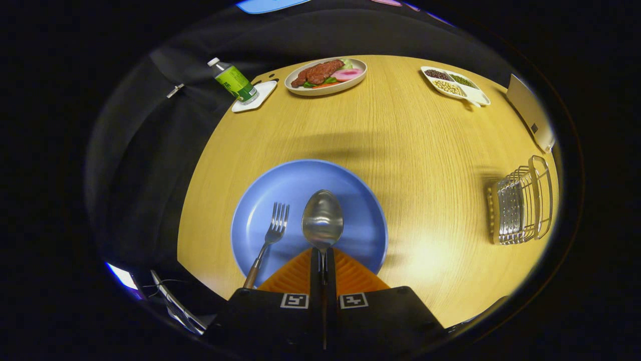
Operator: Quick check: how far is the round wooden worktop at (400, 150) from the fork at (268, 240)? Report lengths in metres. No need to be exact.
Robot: About 0.23 metres apart.
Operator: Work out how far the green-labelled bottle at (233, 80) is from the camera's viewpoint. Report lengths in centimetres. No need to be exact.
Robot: 29 centimetres or so.
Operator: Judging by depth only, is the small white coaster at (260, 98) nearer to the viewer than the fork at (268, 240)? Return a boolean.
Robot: False
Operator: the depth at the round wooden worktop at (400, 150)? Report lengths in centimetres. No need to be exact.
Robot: Estimated at 21 centimetres.
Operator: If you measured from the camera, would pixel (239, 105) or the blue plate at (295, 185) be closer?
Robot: The blue plate at (295, 185) is closer.
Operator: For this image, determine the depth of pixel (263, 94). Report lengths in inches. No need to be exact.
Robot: Depth: 15 inches.
